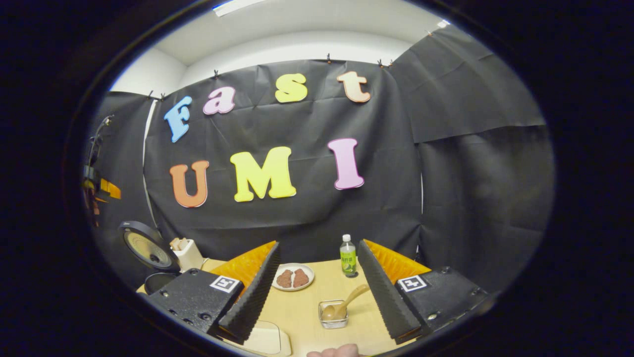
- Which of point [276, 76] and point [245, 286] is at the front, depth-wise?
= point [245, 286]
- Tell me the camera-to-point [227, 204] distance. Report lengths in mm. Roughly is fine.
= 786
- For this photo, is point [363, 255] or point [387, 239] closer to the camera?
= point [363, 255]
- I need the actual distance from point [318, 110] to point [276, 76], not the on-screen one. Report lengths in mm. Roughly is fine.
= 425
